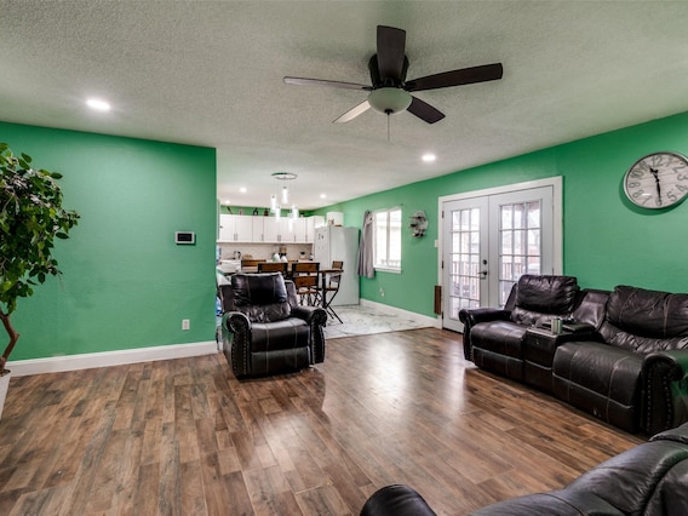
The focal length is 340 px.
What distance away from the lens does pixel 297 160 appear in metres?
4.70

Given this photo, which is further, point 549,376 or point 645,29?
point 549,376

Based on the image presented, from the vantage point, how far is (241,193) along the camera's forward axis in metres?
7.30

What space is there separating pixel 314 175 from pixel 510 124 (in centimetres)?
314

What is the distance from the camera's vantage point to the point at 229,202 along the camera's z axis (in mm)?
8665

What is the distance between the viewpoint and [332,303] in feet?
25.1

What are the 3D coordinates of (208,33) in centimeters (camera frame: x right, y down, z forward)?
(-78, -129, 193)

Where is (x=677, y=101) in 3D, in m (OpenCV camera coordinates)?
(2.70, -1.27, 2.80)

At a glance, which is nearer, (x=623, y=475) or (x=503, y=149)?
(x=623, y=475)

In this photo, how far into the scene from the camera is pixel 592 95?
2.71 meters

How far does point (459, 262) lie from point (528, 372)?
7.63 ft

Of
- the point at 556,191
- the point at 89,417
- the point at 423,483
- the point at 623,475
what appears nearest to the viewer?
the point at 623,475

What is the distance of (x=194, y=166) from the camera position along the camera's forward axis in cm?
402

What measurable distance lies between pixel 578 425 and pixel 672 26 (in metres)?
2.57

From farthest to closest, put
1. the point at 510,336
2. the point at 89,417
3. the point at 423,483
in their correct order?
the point at 510,336 → the point at 89,417 → the point at 423,483

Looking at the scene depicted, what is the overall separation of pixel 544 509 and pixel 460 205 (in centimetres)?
478

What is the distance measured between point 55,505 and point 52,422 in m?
1.06

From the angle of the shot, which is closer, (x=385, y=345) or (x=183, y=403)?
(x=183, y=403)

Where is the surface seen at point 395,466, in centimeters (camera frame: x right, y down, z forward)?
(30, 123, 200)

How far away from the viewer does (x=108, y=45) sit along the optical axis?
204 cm

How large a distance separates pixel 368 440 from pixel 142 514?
132cm

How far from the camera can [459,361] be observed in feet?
12.8

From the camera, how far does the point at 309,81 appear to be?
202 centimetres
